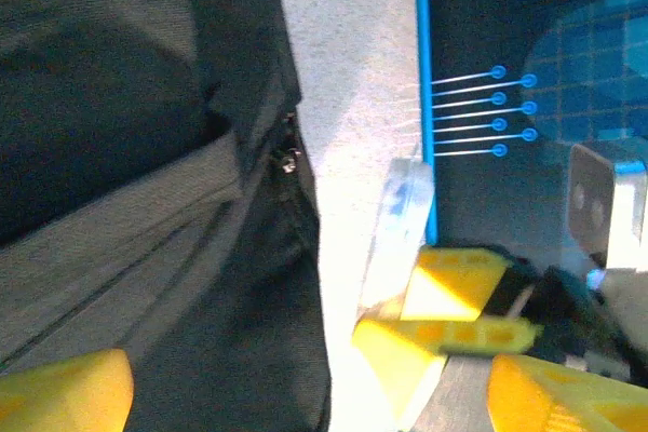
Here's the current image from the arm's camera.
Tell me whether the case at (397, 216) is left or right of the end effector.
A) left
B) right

B) right

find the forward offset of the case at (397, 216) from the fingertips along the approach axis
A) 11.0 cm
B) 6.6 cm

B) 6.6 cm

